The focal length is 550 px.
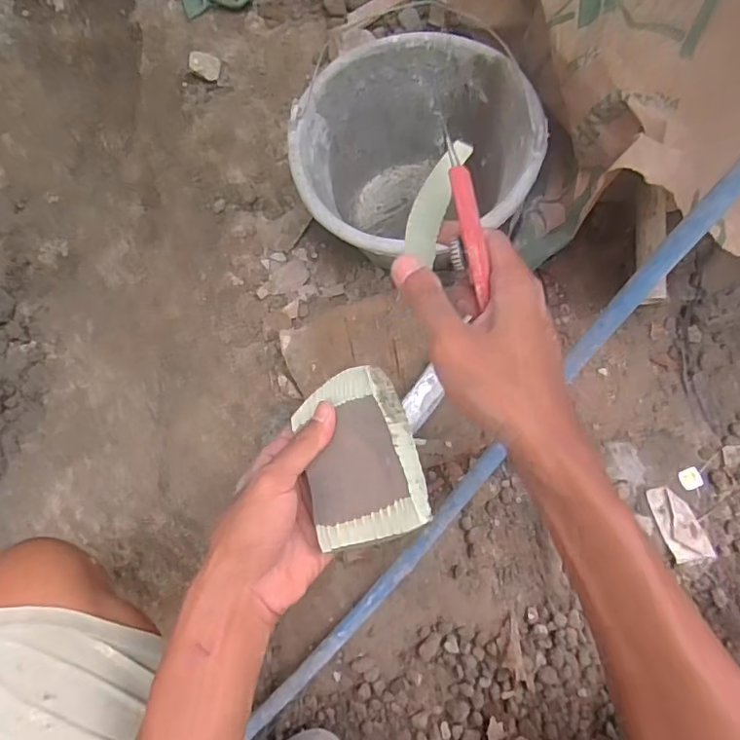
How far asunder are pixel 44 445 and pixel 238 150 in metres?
0.45

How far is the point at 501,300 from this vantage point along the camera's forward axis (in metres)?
0.31

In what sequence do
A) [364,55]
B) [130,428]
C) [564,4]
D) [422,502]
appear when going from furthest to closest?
[130,428] > [364,55] > [564,4] > [422,502]

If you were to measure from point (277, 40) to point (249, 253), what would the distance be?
0.36 metres

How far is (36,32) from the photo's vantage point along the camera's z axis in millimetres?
881

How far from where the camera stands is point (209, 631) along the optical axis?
1.080 ft

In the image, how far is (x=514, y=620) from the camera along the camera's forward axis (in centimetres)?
62.2

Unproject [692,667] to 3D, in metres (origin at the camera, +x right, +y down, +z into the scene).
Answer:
(0.151, 0.139, 0.259)

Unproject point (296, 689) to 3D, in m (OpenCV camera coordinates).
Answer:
(-0.077, 0.337, 0.583)

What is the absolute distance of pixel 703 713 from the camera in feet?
0.84

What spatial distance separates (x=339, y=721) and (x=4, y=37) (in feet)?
3.60

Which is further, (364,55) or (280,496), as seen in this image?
(364,55)

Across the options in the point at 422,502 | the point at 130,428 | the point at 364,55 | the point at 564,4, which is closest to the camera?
the point at 422,502

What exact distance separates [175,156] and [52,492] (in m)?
0.46

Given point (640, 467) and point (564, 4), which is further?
point (640, 467)

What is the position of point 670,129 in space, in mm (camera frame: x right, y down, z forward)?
(234, -188, 432)

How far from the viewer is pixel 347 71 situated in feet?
1.99

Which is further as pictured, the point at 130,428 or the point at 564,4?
the point at 130,428

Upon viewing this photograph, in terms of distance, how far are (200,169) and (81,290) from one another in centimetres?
22.6

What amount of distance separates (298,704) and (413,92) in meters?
0.71

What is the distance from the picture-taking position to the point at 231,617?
0.34 meters

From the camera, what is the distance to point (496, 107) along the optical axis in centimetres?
61.5

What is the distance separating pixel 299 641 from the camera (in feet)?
2.00
